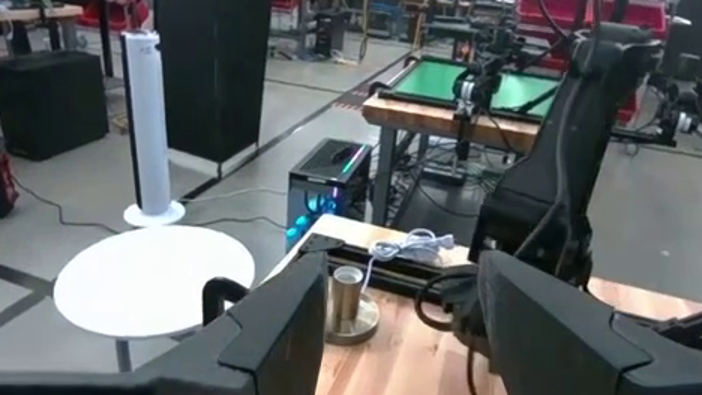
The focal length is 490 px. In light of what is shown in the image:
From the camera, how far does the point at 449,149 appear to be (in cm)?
318.5

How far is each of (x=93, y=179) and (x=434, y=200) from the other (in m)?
2.098

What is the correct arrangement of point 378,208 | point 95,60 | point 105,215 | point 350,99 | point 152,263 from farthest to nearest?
point 350,99 → point 95,60 → point 105,215 → point 378,208 → point 152,263

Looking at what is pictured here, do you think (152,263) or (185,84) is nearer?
(152,263)

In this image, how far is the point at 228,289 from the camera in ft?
2.145

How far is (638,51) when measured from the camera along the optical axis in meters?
0.473

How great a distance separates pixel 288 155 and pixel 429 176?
117.2cm

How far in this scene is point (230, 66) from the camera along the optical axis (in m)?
3.055

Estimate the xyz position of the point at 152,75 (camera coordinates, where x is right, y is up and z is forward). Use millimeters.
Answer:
(-922, 565, 2268)

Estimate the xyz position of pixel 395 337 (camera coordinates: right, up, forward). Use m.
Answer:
(0.060, -0.188, 0.655)

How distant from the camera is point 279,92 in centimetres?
507.2

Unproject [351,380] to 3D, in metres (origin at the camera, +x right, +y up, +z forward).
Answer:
(0.001, -0.219, 0.583)

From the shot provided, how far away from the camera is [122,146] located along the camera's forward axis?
3535 millimetres

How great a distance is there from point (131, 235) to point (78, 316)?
296 millimetres

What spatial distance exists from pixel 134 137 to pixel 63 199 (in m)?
0.759

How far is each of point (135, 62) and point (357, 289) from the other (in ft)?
6.574

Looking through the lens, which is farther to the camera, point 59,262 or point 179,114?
point 179,114

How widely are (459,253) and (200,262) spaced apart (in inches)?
23.87

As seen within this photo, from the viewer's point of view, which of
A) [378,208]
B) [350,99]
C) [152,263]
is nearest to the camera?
[152,263]

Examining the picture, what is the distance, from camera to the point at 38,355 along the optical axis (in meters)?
1.765

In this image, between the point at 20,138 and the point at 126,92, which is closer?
the point at 126,92

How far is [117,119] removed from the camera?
151.69 inches

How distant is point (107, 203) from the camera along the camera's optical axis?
2796 millimetres
